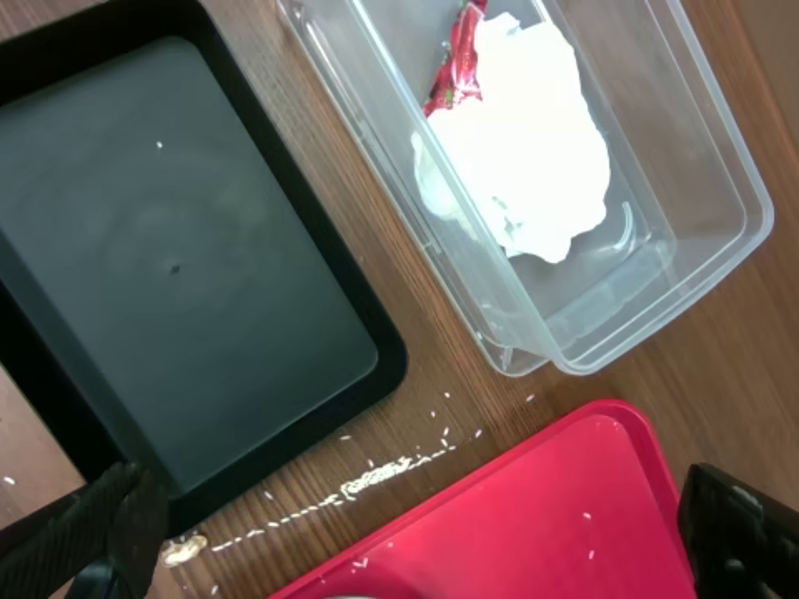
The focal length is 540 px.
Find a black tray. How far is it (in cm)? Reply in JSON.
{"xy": [105, 207], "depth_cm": 32.1}
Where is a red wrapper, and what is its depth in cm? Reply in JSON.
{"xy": [456, 85], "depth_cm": 36.1}
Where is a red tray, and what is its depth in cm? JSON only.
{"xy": [551, 526], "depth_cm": 40.5}
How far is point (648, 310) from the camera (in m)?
0.322
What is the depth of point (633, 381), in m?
0.433
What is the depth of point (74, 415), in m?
0.309
